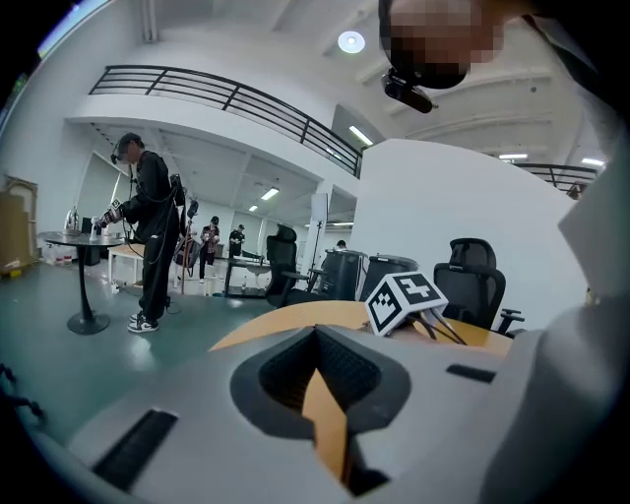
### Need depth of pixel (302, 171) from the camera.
2.75m

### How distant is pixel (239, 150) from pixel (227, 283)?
2.51m

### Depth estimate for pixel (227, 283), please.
2.22m

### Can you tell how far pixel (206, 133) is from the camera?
1.63m

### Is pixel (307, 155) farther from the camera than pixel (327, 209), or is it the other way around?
pixel (307, 155)

